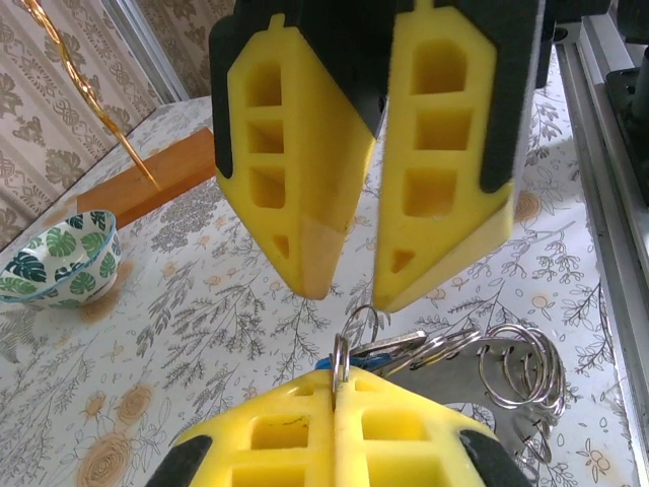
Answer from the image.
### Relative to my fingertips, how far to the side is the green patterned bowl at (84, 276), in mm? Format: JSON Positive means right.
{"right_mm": -226}

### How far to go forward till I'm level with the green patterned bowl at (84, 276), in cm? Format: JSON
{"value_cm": 24.0}

